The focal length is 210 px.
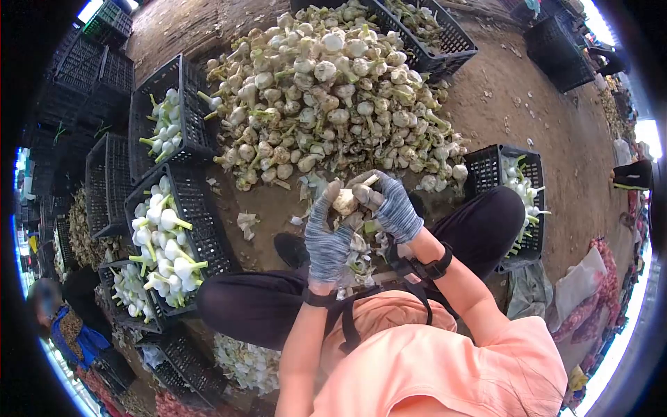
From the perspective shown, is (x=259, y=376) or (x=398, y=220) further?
(x=259, y=376)

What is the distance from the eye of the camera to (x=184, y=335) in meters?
0.680

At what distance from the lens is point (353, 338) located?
0.372 meters

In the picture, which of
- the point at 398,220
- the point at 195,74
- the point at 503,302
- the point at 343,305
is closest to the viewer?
the point at 398,220

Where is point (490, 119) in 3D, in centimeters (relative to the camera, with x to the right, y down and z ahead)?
(77.1, -47.6, 82.3)

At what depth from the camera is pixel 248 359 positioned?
0.666 meters

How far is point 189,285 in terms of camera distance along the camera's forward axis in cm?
50.6

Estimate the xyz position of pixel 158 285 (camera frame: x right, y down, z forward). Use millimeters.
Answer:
(-610, 246, 485)

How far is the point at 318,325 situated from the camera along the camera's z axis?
0.331m

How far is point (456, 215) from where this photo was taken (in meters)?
0.467

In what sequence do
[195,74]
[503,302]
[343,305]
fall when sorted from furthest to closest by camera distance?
[503,302] > [195,74] > [343,305]

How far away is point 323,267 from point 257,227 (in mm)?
505

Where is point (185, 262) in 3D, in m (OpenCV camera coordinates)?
(-0.437, 0.141, 0.472)

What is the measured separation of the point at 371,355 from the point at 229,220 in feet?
2.275

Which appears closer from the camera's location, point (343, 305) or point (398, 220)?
point (398, 220)

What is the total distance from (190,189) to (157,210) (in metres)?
0.149

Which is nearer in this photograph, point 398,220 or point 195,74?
point 398,220

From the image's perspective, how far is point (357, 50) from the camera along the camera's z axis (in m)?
0.454

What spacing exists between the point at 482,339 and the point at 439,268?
0.472 ft

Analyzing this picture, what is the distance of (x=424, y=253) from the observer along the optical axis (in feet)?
1.048

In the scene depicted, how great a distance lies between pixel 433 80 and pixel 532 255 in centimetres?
93.8

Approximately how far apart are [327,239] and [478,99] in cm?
107.8

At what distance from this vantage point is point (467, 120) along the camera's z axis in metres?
0.813
